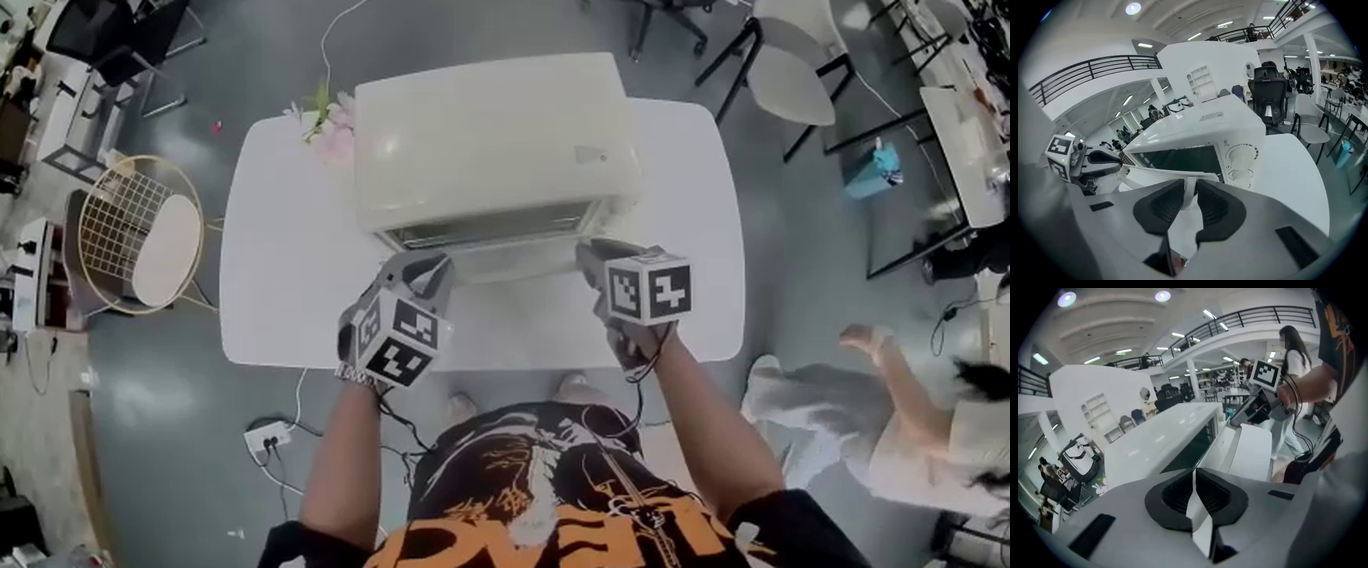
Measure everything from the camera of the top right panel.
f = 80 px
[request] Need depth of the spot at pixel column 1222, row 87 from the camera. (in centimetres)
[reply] Approx. 272.2cm.
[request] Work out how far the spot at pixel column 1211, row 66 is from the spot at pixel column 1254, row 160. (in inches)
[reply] Approx. 140.6in.
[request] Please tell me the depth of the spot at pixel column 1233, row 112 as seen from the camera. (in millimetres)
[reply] Approx. 144mm.
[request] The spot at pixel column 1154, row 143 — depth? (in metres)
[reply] Approx. 0.177m.
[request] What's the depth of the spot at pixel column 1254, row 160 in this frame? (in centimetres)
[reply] Approx. 11.7cm.
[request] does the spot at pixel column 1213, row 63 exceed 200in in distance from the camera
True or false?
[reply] False.
